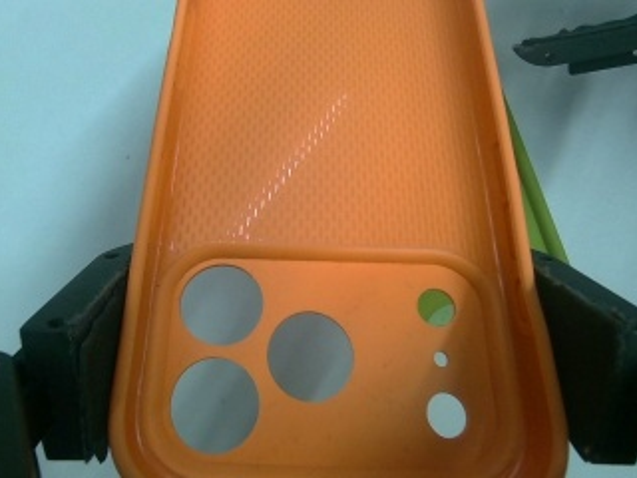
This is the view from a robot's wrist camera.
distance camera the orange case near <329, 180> roughly 9.3 cm
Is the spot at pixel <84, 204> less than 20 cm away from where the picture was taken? yes
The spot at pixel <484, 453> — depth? roughly 7.6 cm
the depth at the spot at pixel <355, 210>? roughly 9.0 cm
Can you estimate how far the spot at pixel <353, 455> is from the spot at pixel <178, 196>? roughly 6.0 cm
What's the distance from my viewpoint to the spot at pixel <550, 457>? roughly 7.1 cm
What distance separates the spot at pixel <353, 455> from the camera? roughly 7.3 cm
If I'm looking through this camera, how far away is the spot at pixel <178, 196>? roughly 8.9 cm
